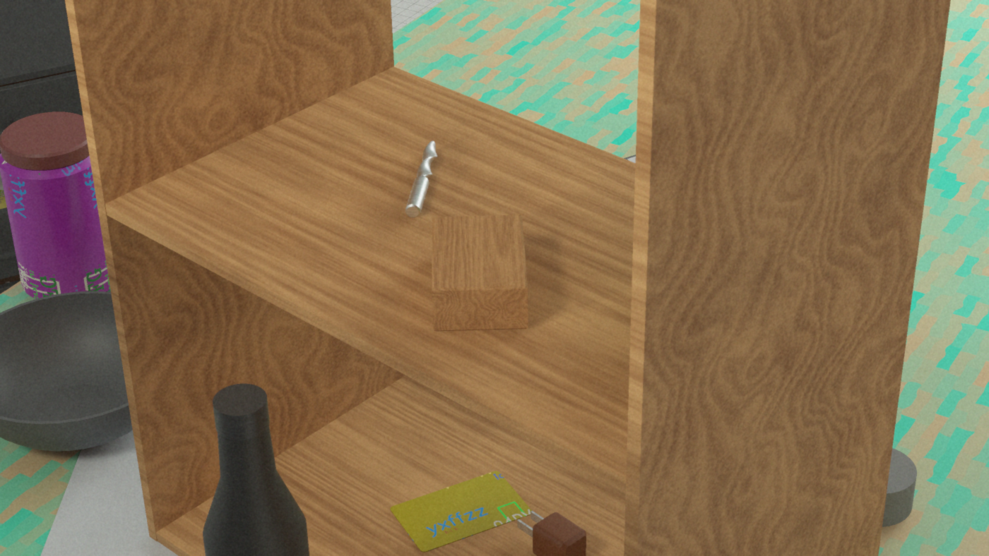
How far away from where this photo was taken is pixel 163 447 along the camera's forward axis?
121.1 centimetres

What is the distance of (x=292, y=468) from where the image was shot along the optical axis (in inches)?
50.89

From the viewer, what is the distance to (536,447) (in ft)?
4.29

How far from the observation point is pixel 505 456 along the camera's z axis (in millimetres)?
1299

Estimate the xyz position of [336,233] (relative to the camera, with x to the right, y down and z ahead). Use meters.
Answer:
(-0.093, -0.026, 1.060)

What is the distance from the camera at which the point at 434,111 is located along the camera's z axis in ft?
3.91

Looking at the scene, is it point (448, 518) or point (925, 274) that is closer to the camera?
point (448, 518)

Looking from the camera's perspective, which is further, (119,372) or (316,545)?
(119,372)

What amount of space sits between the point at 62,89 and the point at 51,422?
135.5 centimetres

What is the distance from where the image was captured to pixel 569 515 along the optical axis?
4.079ft

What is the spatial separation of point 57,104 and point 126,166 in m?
1.51

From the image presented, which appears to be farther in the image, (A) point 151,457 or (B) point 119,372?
(B) point 119,372

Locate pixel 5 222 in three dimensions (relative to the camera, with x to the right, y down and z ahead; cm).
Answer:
(-66.7, -7.6, 244.6)

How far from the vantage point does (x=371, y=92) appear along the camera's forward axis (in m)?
1.22

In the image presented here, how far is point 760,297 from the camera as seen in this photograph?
881 millimetres

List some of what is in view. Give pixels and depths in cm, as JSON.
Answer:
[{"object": "plug", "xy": [555, 535], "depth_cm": 118.6}]

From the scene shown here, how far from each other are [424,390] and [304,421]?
104 millimetres

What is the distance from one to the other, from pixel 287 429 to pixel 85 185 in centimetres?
29.2
